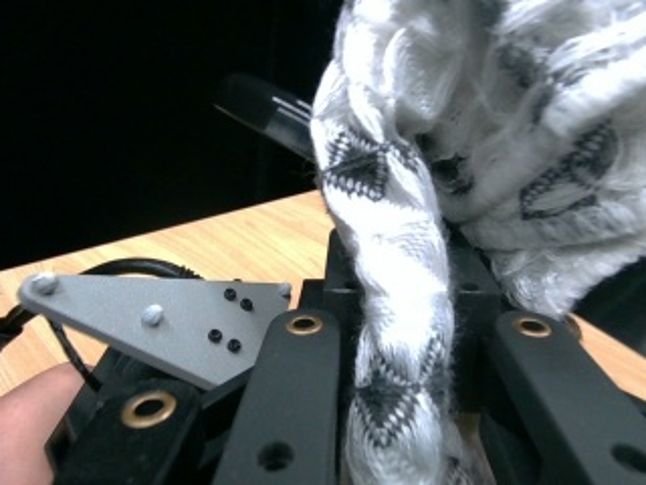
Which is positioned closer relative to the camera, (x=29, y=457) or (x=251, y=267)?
(x=29, y=457)

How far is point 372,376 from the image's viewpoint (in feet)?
0.225

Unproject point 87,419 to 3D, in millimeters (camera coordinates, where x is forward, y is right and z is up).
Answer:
(143, -73, -55)

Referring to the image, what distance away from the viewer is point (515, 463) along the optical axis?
6.3cm

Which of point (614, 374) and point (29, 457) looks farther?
point (614, 374)

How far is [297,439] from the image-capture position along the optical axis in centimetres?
5.1

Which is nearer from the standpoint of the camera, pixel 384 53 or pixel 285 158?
pixel 384 53

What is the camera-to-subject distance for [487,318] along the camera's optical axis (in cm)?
7.8

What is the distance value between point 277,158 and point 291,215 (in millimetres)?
922

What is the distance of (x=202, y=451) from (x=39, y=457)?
0.117m

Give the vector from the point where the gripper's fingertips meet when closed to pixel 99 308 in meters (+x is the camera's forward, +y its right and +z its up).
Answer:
(0.017, -0.080, -0.012)

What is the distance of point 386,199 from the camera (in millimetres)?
77

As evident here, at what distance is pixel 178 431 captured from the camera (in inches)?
2.19

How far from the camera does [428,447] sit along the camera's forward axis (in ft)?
0.214

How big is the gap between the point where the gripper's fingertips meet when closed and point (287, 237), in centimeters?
46.0

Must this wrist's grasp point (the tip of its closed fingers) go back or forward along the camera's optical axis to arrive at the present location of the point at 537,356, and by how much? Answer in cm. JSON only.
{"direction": "back", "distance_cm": 4.7}

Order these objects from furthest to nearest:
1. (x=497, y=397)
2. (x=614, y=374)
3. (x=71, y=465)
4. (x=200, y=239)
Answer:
(x=200, y=239), (x=614, y=374), (x=497, y=397), (x=71, y=465)

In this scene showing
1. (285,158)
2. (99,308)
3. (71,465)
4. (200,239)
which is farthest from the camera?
(285,158)

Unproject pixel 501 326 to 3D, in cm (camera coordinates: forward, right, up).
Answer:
(7.2, 3.0, -1.4)

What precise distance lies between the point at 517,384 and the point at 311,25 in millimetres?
1520

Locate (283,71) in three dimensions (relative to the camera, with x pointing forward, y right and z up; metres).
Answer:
(1.412, -0.122, 0.545)

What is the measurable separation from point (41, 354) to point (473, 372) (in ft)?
1.209

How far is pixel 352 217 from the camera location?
77 millimetres

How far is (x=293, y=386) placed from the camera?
0.060 meters

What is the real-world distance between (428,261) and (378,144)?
23mm

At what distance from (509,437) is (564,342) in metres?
0.018

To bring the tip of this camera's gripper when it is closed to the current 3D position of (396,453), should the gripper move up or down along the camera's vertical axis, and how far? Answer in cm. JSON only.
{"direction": "down", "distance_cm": 2.5}
